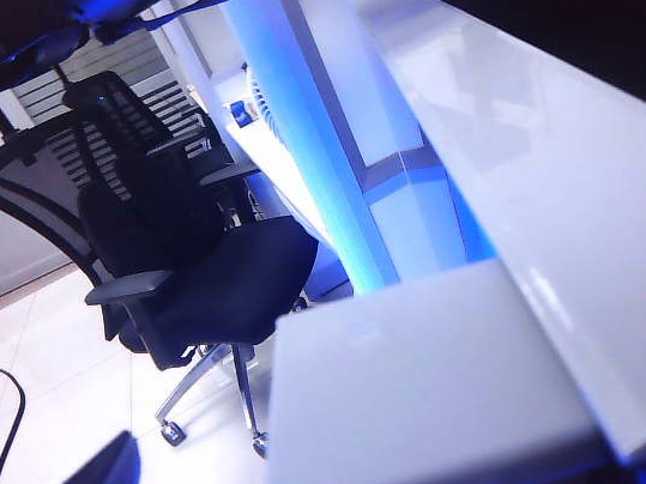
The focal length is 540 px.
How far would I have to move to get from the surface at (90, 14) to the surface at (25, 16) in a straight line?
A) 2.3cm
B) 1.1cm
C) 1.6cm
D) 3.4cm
D) 3.4cm

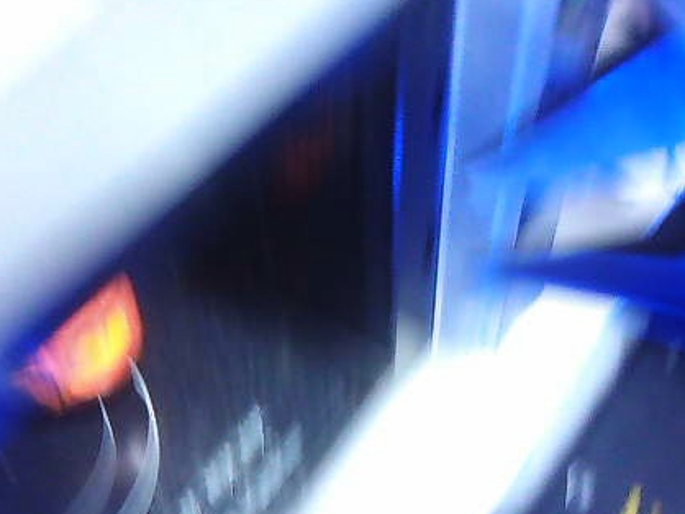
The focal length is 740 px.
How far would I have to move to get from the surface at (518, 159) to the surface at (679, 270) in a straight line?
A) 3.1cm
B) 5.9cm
B) 5.9cm

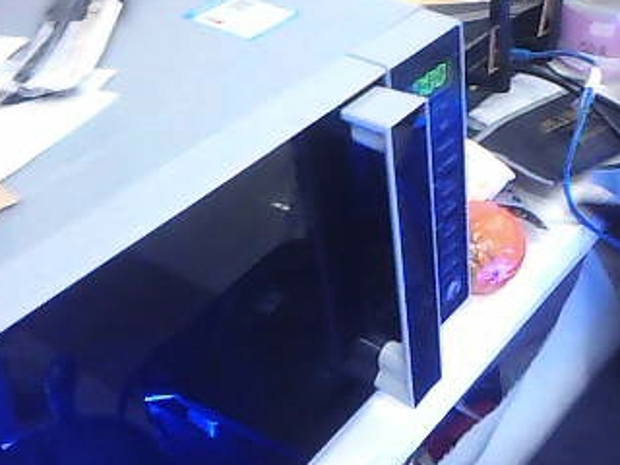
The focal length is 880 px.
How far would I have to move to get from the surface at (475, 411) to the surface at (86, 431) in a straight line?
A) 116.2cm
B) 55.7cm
B) 55.7cm

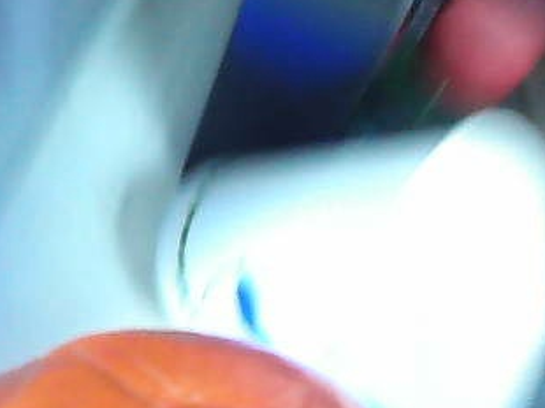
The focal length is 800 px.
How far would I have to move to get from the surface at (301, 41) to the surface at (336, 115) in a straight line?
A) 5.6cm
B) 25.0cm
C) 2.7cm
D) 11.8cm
C) 2.7cm

